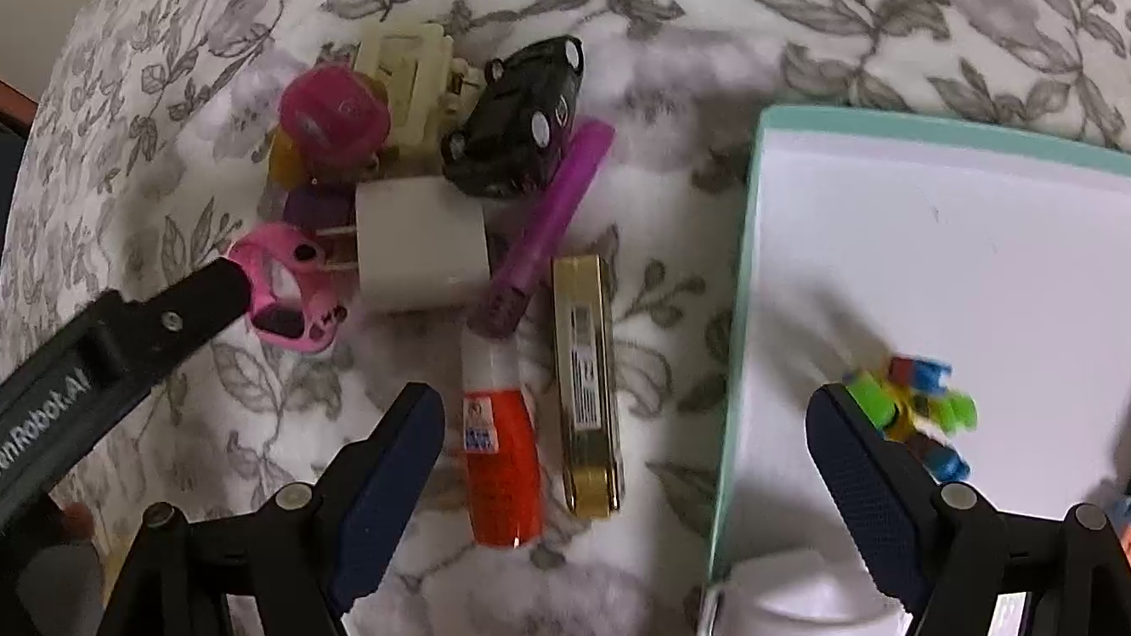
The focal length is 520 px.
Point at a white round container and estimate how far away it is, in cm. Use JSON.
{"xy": [786, 618], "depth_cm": 10.0}
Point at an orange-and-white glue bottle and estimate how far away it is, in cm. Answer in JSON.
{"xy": [497, 439], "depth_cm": 14.8}
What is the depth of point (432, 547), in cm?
16.1
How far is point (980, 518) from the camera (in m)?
0.061
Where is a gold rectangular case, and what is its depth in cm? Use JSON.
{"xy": [588, 388], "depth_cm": 14.7}
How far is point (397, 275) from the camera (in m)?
0.148
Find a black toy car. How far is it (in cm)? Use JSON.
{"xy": [518, 121], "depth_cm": 14.9}
